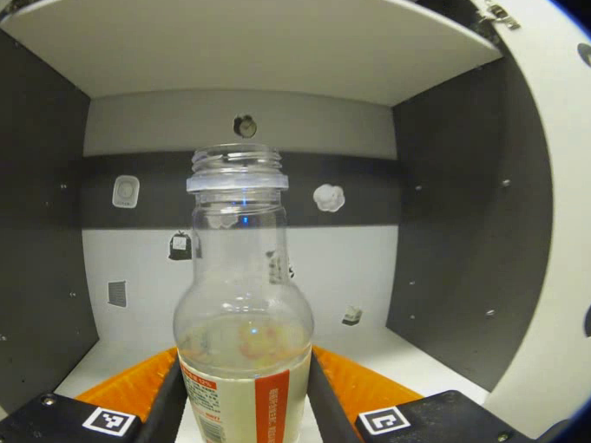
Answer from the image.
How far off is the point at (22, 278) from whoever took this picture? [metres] 0.163m
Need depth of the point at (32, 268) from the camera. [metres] 0.182m
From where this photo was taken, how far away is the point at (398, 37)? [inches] 8.3in
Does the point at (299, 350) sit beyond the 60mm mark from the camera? Yes
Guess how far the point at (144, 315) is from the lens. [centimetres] 33.6cm
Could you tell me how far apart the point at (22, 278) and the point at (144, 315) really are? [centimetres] 20.0cm
